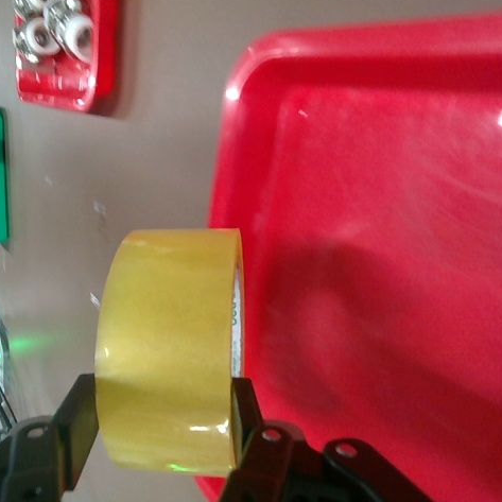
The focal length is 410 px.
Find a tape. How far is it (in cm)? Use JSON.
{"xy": [171, 343], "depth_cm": 14.2}
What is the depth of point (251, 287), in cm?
30.4
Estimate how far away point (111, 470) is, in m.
0.581
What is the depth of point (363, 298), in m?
0.230
